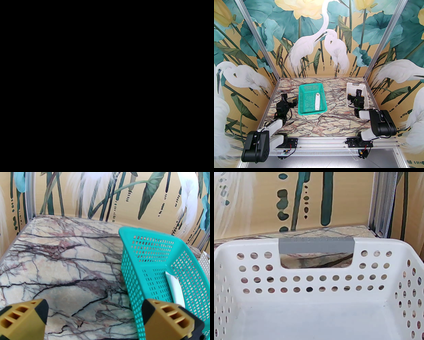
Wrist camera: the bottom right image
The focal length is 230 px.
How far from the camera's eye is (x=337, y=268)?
0.835 ft

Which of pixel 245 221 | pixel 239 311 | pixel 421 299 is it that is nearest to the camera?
pixel 421 299

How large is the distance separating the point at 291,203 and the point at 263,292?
0.757 ft

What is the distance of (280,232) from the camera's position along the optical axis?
1.493 feet

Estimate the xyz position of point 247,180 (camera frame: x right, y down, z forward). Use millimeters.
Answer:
(-126, -139, 386)

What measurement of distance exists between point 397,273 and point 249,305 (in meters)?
0.178

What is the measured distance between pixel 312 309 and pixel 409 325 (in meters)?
0.113

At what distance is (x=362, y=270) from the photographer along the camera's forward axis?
0.255 meters

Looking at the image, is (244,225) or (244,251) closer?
(244,251)

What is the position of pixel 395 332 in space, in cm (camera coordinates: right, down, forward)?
(8.8, 8.4, 23.7)

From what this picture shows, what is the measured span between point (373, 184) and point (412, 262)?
28.1 cm

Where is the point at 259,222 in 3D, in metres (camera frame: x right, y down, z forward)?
(-0.115, -0.067, 0.437)

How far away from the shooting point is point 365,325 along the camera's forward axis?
0.245 meters

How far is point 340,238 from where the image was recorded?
0.243 meters

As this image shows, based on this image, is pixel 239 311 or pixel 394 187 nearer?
pixel 239 311

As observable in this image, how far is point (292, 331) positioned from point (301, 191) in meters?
0.282

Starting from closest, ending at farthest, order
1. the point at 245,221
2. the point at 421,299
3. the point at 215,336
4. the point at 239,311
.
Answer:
1. the point at 215,336
2. the point at 421,299
3. the point at 239,311
4. the point at 245,221

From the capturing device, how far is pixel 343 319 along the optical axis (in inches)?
9.89

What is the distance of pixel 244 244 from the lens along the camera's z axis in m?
0.227

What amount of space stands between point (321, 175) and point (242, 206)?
0.160 m

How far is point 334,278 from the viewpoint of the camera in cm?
25.9

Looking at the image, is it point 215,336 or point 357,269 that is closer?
point 215,336

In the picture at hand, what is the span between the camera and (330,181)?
0.435 meters
